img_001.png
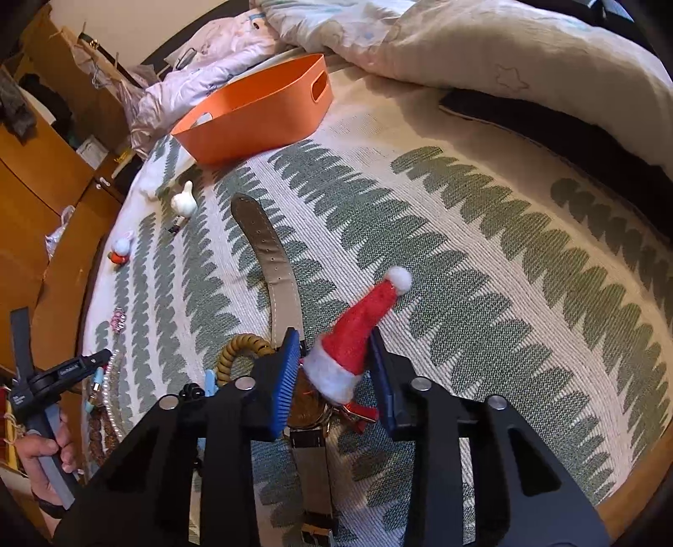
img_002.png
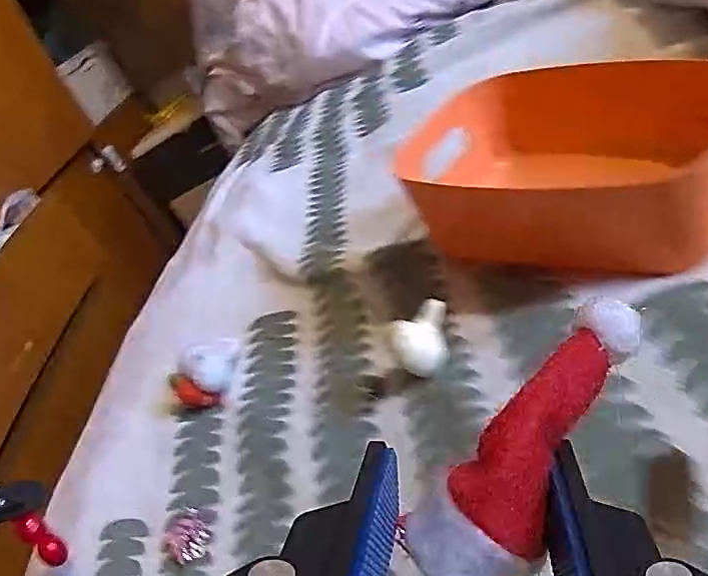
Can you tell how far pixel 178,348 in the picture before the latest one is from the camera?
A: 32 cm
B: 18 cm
B
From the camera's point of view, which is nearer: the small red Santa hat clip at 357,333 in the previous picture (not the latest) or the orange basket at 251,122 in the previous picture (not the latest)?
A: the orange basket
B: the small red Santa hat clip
B
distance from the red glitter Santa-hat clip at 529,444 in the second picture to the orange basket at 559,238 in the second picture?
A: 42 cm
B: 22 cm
B
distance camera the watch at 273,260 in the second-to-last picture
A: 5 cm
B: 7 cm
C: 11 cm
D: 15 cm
D
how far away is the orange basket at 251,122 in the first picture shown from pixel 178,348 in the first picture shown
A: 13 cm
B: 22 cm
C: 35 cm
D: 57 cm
B
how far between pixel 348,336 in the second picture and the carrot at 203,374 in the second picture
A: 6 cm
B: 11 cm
B
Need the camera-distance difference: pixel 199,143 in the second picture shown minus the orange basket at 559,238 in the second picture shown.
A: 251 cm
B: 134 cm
B
